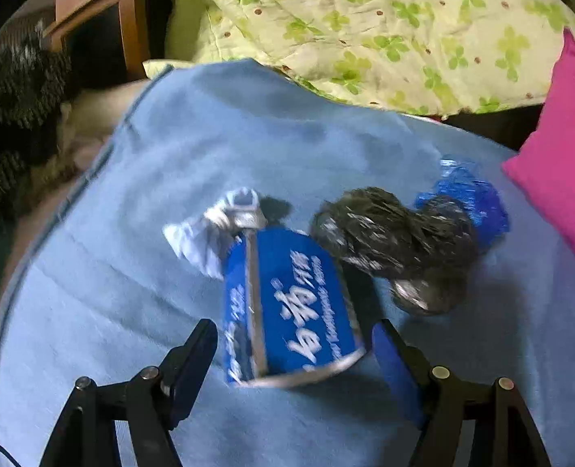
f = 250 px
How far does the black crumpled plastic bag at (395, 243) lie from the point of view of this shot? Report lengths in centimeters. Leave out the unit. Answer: 12.2
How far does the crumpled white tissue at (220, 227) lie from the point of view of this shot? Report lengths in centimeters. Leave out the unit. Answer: 17.2
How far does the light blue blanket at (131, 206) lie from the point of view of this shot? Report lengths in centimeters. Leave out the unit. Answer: 22.6
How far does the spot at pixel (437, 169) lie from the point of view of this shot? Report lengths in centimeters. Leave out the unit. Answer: 27.4
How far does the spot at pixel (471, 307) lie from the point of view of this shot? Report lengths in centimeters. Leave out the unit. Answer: 14.8
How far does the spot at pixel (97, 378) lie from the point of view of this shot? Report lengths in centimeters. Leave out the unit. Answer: 11.1
